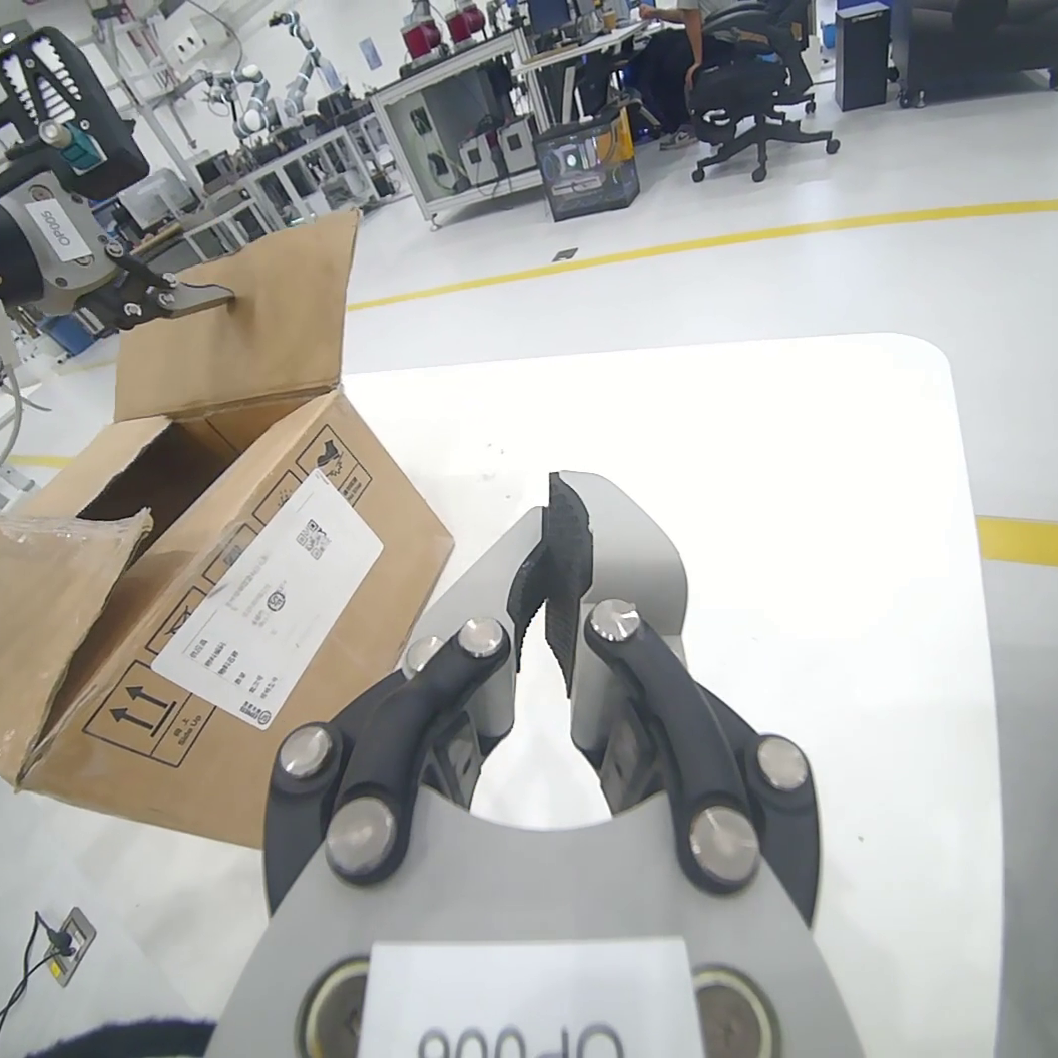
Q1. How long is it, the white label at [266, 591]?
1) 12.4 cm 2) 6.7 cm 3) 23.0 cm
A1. 1

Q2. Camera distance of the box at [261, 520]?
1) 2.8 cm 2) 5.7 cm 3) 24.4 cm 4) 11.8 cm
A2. 3

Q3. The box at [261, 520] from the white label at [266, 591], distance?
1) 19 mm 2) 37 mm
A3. 2

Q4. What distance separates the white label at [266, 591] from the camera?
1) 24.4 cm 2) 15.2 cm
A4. 1

